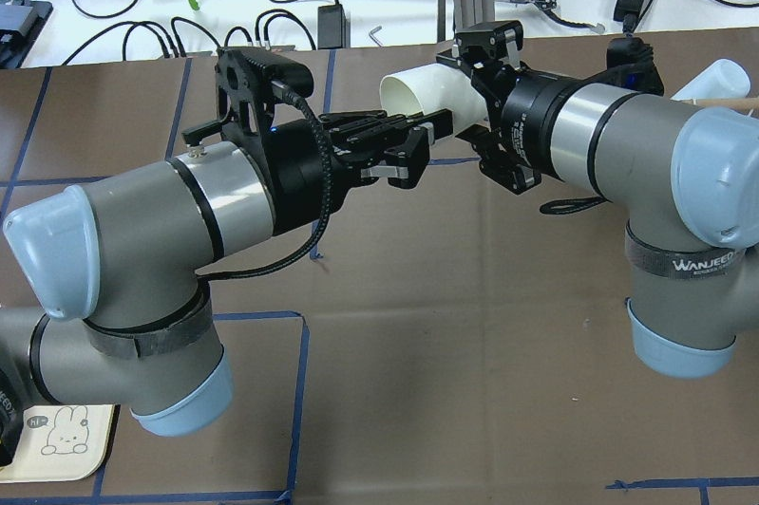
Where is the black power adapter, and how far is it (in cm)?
(333, 22), 121.7 cm
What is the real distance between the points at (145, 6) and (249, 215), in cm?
108.9
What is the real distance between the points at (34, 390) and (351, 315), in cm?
44.9
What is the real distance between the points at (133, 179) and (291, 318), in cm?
48.4
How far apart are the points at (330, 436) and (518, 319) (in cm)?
28.3
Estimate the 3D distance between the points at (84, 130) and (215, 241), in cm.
78.7
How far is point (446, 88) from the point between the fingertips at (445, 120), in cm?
2.6
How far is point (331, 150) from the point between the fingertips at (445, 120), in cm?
13.6
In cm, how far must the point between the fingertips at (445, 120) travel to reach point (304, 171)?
16.0
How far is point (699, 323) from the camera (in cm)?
45.6
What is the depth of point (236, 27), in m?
1.212
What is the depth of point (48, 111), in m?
1.081
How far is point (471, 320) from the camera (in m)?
0.876
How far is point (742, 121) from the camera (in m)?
0.382
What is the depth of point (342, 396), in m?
0.842
